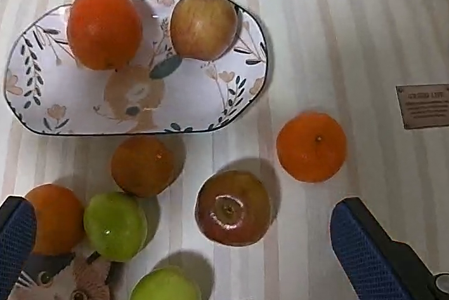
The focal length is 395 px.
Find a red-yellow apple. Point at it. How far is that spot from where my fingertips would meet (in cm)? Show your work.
Where the fingertips would meet: at (185, 202), depth ≈ 12.9 cm
Red-yellow apple: at (203, 26), depth ≈ 35.6 cm
Forward = object depth − fingertip depth = 35.6 − 12.9 = 22.7 cm
Right of the fingertips ≈ 1.8 cm
Down from the fingertips ≈ -9.7 cm
Straight-line distance = √(forward² + right² + down²) = √(22.7² + 1.8² + (-9.7)²) = 24.8 cm
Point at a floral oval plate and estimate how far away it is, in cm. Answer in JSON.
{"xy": [57, 98], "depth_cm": 40.6}
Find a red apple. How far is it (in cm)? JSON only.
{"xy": [233, 209], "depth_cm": 29.5}
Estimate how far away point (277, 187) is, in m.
0.348
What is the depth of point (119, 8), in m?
0.365
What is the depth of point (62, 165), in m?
0.382
